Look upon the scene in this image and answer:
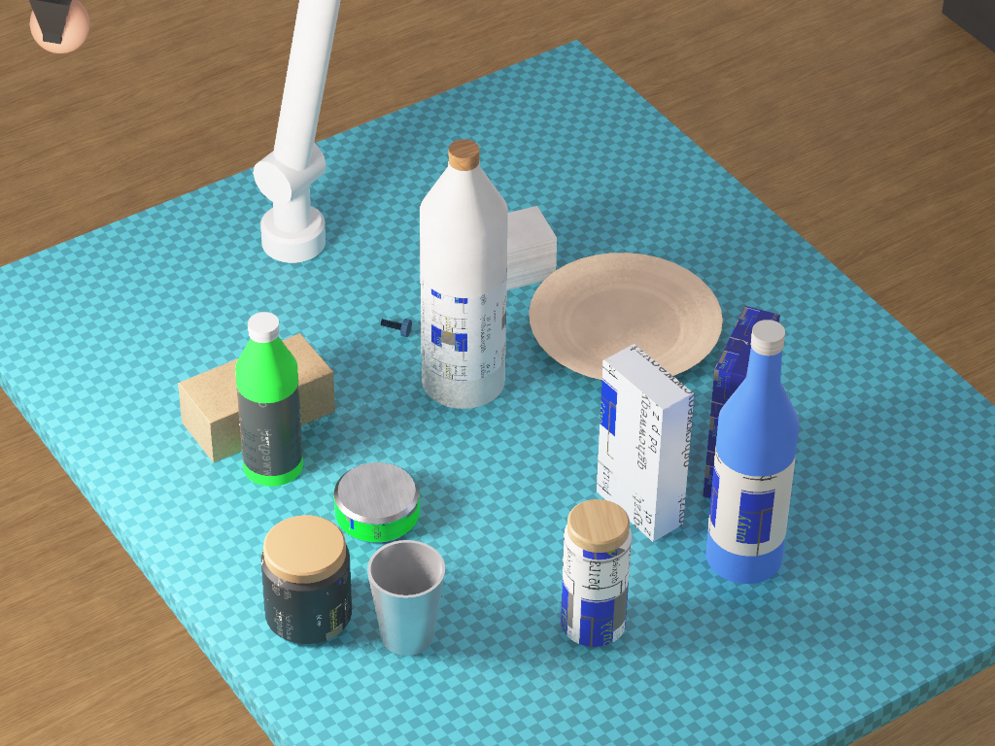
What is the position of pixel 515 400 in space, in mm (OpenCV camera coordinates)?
(19, 29, 2798)

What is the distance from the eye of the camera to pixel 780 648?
100.58 inches

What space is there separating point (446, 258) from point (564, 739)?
49.9 centimetres

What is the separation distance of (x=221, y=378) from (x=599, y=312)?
43.0 centimetres

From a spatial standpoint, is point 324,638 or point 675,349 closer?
point 324,638

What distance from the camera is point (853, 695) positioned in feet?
8.248

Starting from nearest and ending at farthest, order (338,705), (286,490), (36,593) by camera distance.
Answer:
(338,705), (286,490), (36,593)

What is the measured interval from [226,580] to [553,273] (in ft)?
1.787

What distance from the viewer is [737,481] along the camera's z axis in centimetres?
252.2

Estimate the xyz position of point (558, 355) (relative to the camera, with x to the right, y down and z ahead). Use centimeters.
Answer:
(6.4, -1.9, 282.6)

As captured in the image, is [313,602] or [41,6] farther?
[41,6]

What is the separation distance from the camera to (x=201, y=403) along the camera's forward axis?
2.706m

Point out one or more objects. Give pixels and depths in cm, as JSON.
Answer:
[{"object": "plate", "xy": [625, 313], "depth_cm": 289.3}, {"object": "bolt", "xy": [397, 325], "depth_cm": 286.2}]

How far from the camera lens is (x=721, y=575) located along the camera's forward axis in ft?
8.594

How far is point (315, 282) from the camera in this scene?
2.930m

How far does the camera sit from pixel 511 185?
120.28 inches

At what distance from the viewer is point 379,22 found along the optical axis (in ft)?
14.363

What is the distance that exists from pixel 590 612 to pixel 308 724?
0.283 m
